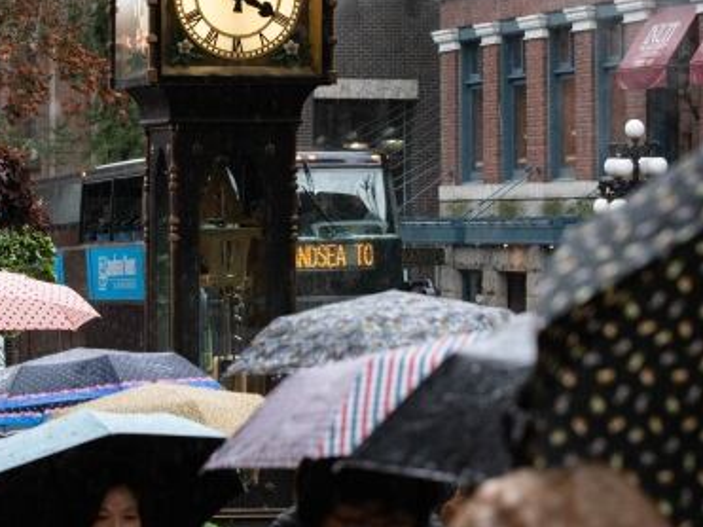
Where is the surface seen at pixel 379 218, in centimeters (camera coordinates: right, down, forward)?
(39, -62, 3783)

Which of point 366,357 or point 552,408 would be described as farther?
point 366,357

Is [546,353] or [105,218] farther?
[105,218]

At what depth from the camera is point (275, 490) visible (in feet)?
43.5

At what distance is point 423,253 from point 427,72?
20217 mm

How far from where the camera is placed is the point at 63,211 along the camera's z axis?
1721 inches

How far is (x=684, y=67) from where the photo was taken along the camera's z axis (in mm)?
45646

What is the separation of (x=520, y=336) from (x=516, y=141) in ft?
162

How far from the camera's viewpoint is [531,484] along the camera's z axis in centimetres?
335

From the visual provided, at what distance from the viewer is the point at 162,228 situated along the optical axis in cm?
1342

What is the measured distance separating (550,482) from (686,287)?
13.4 inches

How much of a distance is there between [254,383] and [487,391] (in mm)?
8736

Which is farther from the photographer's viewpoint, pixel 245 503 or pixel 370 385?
pixel 245 503

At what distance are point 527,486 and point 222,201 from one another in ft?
32.8

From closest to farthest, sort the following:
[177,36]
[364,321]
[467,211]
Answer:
[364,321] → [177,36] → [467,211]

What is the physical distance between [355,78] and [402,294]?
53661 mm

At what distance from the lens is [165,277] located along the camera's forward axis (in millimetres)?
13376

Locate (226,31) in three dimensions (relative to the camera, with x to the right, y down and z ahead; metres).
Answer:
(-0.60, -1.12, 13.06)

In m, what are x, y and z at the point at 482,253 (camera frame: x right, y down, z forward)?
(2.54, -0.20, 53.10)

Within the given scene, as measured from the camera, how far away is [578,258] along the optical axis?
327cm

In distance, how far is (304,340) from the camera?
22.7 ft

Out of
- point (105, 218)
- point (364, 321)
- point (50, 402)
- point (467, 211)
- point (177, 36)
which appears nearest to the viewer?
point (364, 321)

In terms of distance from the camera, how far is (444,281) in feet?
180
